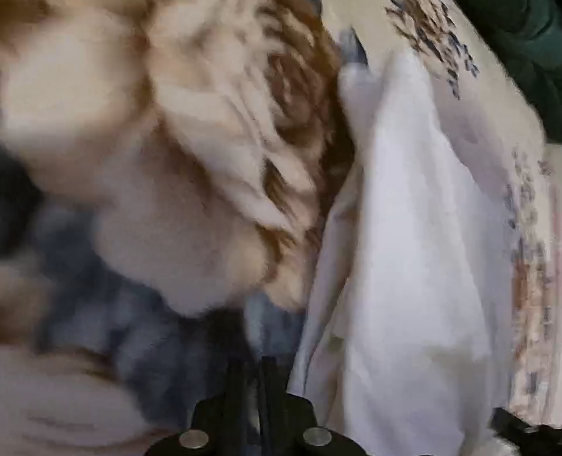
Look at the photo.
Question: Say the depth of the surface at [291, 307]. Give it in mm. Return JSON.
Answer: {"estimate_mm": 152}

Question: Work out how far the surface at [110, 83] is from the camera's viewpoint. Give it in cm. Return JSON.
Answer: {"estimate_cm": 11.3}

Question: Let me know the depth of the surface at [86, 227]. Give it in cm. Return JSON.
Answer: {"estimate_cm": 10.3}

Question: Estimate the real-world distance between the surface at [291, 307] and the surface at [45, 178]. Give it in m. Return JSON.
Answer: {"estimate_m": 0.110}

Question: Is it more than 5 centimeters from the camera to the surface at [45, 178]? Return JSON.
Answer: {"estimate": true}

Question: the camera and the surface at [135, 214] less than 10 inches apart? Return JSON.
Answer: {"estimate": true}

